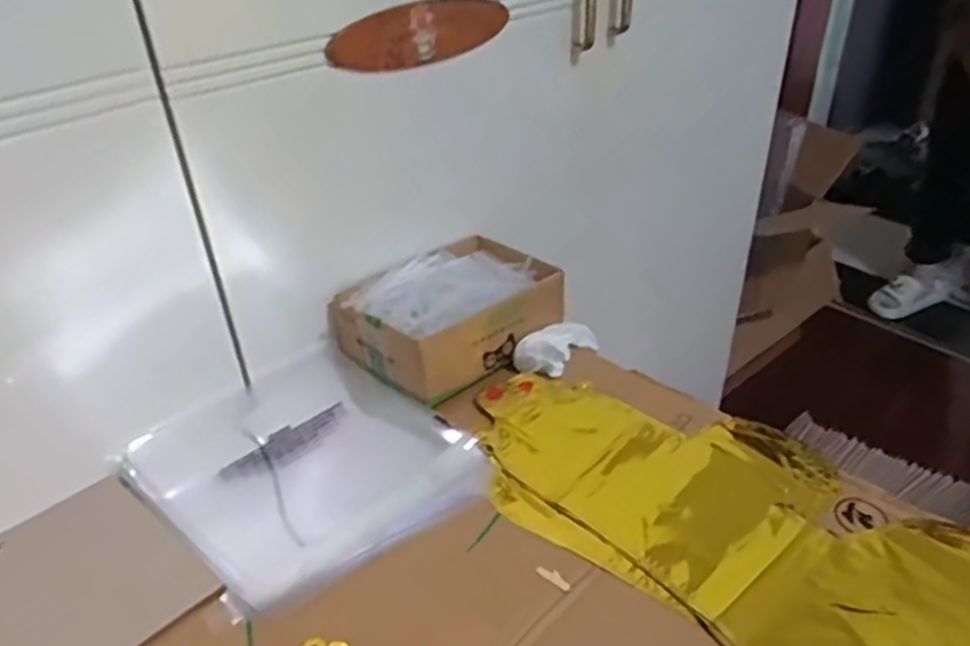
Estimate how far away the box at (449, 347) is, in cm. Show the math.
Opposite edges: (354, 363), (563, 272)
True size: about 21.5 cm
Size in the image = sqrt((563 - 354)^2 + (363 - 272)^2) = 228 px
Focal length: about 750 px
Distance = focal length * true size / size in the image = 750 * 21.5 / 228 = 70.7 cm
